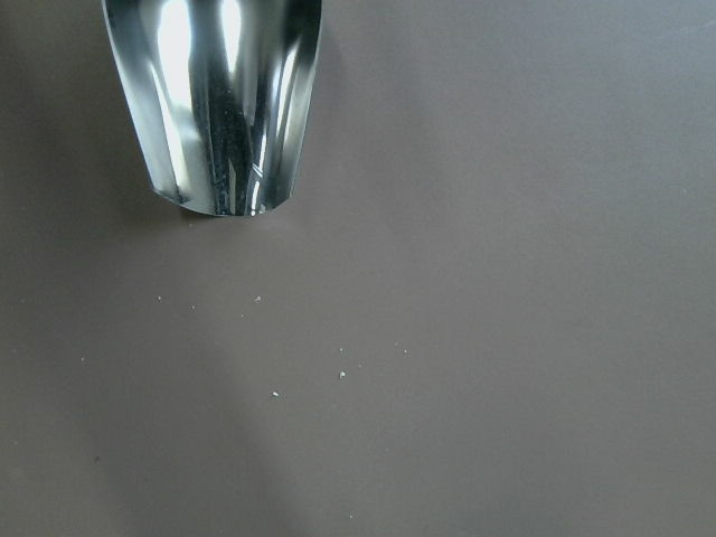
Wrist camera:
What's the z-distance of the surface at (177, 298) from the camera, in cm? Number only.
28.1
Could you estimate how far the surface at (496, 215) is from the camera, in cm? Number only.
28.8
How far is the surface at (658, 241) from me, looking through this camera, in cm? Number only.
29.6
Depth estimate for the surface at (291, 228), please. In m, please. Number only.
0.281
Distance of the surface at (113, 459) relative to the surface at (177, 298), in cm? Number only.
10.0
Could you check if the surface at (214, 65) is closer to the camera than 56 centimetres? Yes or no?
yes
